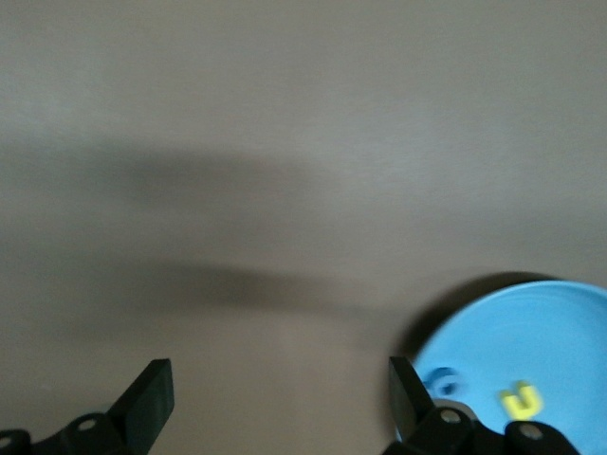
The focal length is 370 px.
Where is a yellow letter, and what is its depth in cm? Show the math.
Position in the image: (520, 401)
Endpoints: (505, 411), (537, 392)
Apparent span = sqrt((537 - 505)^2 + (411 - 392)^2) = 37 px
Actual span ≈ 2.8 cm
Distance = focal length * actual span / apparent span = 370 * 2.8 / 37 = 28.0 cm
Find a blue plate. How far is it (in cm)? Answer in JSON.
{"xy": [559, 331], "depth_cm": 27.4}
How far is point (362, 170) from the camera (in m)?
0.252
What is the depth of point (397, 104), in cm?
24.5
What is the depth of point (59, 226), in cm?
24.9
